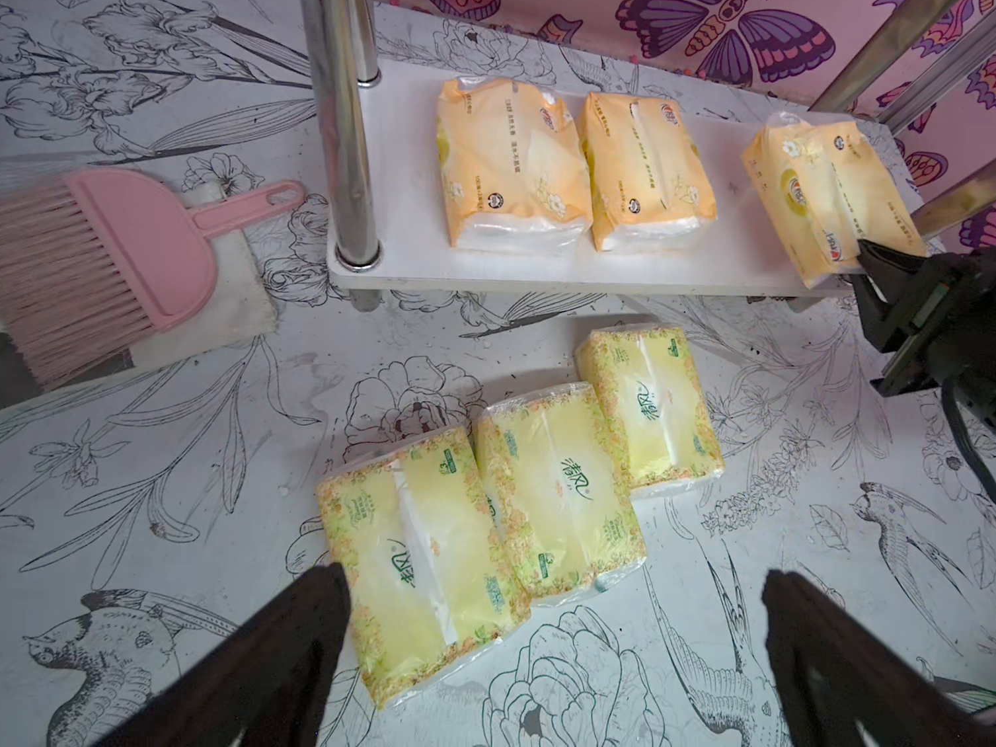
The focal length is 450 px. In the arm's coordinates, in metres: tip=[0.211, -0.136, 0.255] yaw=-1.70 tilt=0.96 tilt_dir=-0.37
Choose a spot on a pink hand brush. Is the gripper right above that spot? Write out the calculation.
Pink hand brush: pixel (90, 260)
Going straight down, the gripper lands at: (451, 580)
Gap right in the picture ≈ -0.250 m
Gap up in the picture ≈ 0.179 m
Picture right, in the arm's axes = (cos(yaw), sin(yaw)) = (cos(-1.70), sin(-1.70)) = (-0.129, -0.992)
Picture up, in the arm's axes = (-sin(yaw), cos(yaw)) = (0.992, -0.129)
Move = gap right · picture right + gap up · picture up = -0.250 · (-0.129, -0.992) + 0.179 · (0.992, -0.129) = (0.210, 0.225) m
Goal = tip + move = (0.211, -0.136) + (0.210, 0.225) = (0.421, 0.089) m
Length of the move = √(0.210² + 0.225²) = 0.308 m
Lined up (within 0.02 m)? 0.308 ≥ 0.02, so no
